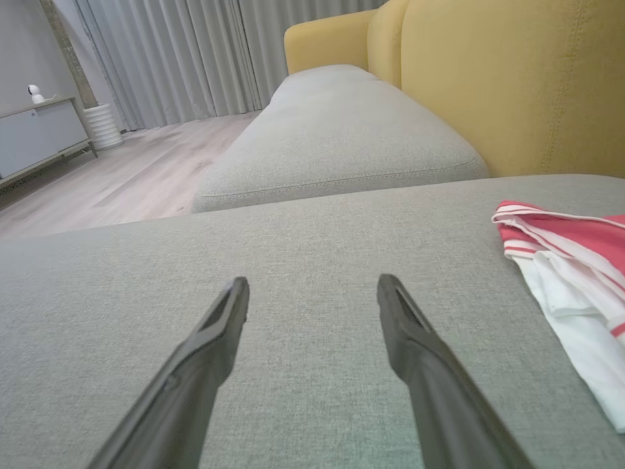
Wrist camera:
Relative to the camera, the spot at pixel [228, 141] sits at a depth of 247.9 cm.
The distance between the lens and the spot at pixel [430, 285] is 22.3 cm.
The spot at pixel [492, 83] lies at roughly 62.0 cm from the camera.
